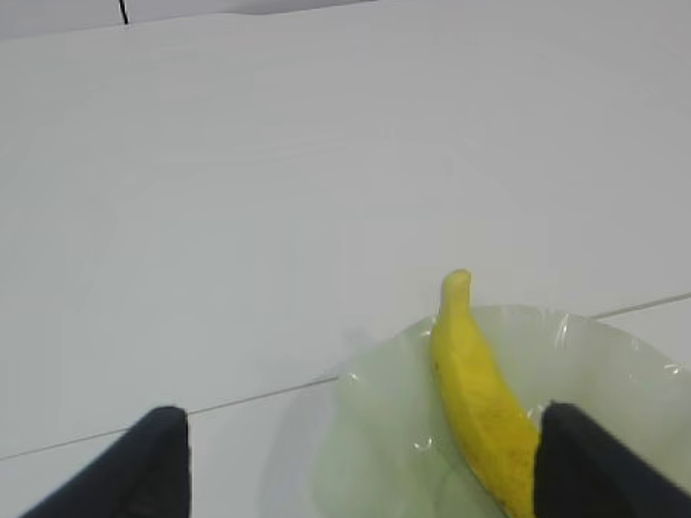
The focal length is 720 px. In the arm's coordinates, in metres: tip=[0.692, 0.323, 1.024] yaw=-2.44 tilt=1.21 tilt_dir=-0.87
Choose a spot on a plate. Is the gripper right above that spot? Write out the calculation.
Plate: at (671, 424)
Spot straight below the gripper: below the picture
Offset right in the picture: about 0.170 m
Offset up in the picture: about 0.168 m
Picture right, in the arm's axes = (cos(yaw), sin(yaw)) = (cos(-2.44), sin(-2.44)) = (-0.764, -0.645)
Picture up, in the arm's axes = (-sin(yaw), cos(yaw)) = (0.645, -0.764)
Move = offset right * picture right + offset up * picture up = 0.170 * (-0.764, -0.645) + 0.168 * (0.645, -0.764) = (-0.022, -0.238) m
Goal = tip + move = (0.692, 0.323) + (-0.022, -0.238) = (0.670, 0.085) m
Distance to move = sqrt((-0.022)^2 + (-0.238)^2) = 0.239 m
Lined up (within 0.02 m)? 0.239 >= 0.02, so no
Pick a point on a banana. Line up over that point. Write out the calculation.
Banana: at (487, 414)
Spot straight below the gripper: below the picture
Offset right in the picture: about 0.071 m
Offset up in the picture: about 0.173 m
Picture right, in the arm's axes = (cos(yaw), sin(yaw)) = (cos(-2.44), sin(-2.44)) = (-0.764, -0.645)
Picture up, in the arm's axes = (-sin(yaw), cos(yaw)) = (0.645, -0.764)
Move = offset right * picture right + offset up * picture up = 0.071 * (-0.764, -0.645) + 0.173 * (0.645, -0.764) = (0.057, -0.178) m
Goal = tip + move = (0.692, 0.323) + (0.057, -0.178) = (0.749, 0.145) m
Distance to move = sqrt(0.057^2 + (-0.178)^2) = 0.187 m
Lined up already (within 0.02 m)? 0.187 >= 0.02, so no
